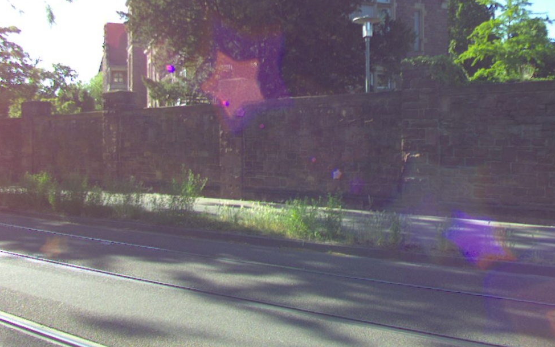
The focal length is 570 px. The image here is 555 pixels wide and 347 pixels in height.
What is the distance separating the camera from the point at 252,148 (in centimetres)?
1311

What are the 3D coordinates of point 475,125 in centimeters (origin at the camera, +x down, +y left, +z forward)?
(-82, -344, 984)

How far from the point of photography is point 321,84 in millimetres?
19783

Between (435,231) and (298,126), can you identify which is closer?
(435,231)

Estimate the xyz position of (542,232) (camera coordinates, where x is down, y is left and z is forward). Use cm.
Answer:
(84, -393, 846)

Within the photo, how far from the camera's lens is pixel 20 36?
44.3 metres

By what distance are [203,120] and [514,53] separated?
36.2 m

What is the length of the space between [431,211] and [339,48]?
29.5 ft

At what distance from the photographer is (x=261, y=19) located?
16235 mm

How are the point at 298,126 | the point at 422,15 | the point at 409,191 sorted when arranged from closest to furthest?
the point at 409,191, the point at 298,126, the point at 422,15

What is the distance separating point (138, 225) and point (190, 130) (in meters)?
4.66

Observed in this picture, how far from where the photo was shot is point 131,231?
10121 millimetres

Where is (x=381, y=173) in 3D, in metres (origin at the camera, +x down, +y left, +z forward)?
(-0.01, -2.02, 11.03)

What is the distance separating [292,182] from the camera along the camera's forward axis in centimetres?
1239

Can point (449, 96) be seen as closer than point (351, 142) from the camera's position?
Yes

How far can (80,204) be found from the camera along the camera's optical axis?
11.4 meters

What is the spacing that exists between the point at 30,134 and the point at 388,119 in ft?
43.9

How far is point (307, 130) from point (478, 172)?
12.3 ft

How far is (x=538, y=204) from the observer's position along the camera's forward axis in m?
9.26

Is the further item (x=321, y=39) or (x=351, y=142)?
(x=321, y=39)

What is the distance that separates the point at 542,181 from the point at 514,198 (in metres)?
0.54

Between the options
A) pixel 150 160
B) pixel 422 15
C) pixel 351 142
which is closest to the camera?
pixel 351 142

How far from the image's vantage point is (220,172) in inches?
544
